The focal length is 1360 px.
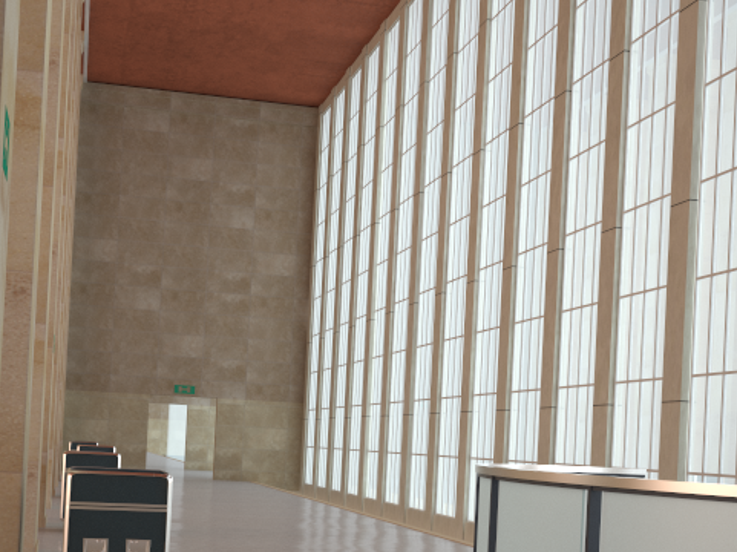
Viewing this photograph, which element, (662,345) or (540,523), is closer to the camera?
(540,523)

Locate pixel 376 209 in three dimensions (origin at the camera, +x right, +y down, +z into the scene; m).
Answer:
(0.30, -2.37, 49.60)

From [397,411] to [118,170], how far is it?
23.1 meters

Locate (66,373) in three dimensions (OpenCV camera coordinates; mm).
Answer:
(-13260, 4327, 60379)

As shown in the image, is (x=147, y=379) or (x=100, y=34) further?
(x=147, y=379)

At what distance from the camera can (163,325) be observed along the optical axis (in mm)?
61496

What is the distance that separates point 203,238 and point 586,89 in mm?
34988

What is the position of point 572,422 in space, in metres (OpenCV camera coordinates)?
(4.35, 3.11, 28.60)

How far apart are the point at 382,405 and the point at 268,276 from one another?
17.9 metres

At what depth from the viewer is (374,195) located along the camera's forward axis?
5001cm

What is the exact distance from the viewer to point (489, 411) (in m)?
34.5

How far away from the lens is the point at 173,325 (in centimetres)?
6159

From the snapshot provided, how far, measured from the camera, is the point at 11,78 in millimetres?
8830

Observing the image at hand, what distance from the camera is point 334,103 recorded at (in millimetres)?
60001

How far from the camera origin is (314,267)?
62358mm

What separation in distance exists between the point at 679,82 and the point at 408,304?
20.7 metres

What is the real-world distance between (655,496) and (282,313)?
174ft

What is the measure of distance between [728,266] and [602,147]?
22.0 ft

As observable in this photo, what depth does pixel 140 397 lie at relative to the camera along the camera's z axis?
60.9 m

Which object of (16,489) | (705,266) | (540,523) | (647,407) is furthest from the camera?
(647,407)

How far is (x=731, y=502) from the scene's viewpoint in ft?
30.3

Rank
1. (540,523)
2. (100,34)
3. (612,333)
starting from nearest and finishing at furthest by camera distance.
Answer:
(540,523) < (612,333) < (100,34)

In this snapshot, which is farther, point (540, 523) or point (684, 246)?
point (684, 246)
